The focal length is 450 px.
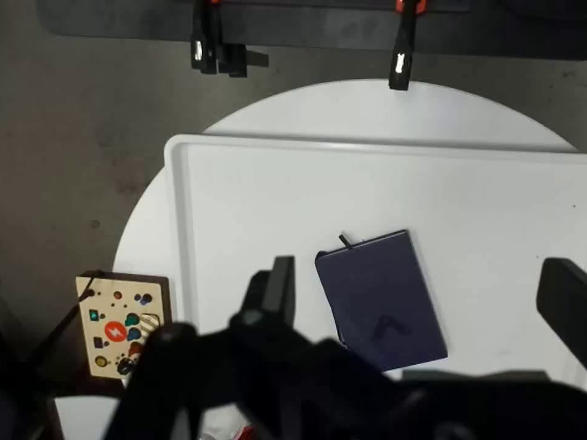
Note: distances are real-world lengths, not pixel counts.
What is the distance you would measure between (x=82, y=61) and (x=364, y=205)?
1222mm

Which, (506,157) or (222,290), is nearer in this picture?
(506,157)

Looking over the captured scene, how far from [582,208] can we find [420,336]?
0.973 ft

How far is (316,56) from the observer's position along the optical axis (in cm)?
131.1

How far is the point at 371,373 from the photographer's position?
8.9cm

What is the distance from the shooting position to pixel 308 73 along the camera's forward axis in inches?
52.42

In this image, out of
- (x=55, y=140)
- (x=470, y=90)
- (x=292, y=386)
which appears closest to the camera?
(x=292, y=386)

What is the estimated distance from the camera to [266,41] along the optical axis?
0.520 meters

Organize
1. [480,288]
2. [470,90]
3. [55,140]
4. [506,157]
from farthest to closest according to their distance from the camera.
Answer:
[55,140], [470,90], [480,288], [506,157]

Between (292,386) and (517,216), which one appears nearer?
(292,386)

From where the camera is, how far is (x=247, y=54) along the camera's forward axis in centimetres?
56.7

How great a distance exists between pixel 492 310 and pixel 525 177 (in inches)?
8.32

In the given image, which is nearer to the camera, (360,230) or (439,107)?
(439,107)

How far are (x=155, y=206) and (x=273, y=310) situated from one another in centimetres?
65.0

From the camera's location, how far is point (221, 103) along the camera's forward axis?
1424 mm

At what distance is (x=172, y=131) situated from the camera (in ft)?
4.879

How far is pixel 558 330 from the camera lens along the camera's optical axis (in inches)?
5.61

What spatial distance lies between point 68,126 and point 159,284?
105.5 cm

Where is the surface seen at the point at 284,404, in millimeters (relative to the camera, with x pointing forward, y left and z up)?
(100, 2, -41)

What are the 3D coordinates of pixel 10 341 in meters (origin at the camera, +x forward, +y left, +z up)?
(1.934, 1.148, -0.498)

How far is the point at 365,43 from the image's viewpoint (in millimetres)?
496

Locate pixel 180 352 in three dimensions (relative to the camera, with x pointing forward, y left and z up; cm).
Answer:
(10.3, 2.5, -3.0)

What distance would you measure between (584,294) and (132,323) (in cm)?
75.7
